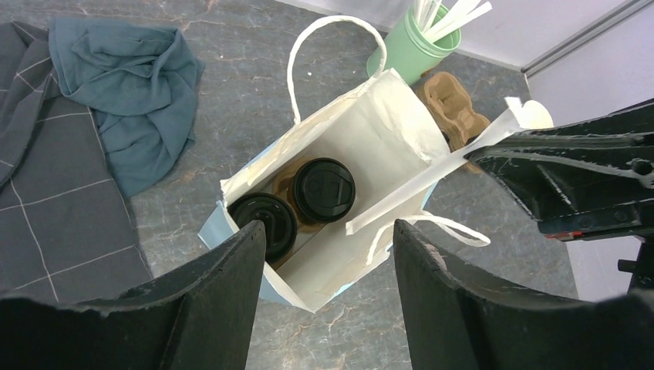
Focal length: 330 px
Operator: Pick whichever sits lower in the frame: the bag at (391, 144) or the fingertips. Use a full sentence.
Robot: The fingertips are lower in the frame.
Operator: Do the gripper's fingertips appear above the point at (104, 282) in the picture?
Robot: Yes.
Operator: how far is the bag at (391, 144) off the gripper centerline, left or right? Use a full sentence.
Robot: For the fingers to line up with the bag at (391, 144), the hand should shift 7.4 centimetres to the right.
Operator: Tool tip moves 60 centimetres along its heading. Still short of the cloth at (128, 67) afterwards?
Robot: no
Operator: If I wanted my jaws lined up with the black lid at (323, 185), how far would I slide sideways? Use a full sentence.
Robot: The arm's lateral step to align the jaws with the black lid at (323, 185) is 0.8 centimetres to the left.
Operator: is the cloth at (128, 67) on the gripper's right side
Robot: no
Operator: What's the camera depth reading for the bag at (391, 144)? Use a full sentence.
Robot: Measured from the camera, the bag at (391, 144) is 39.8 centimetres away.
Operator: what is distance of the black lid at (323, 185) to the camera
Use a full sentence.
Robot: The z-distance from the camera to the black lid at (323, 185) is 44.0 centimetres.
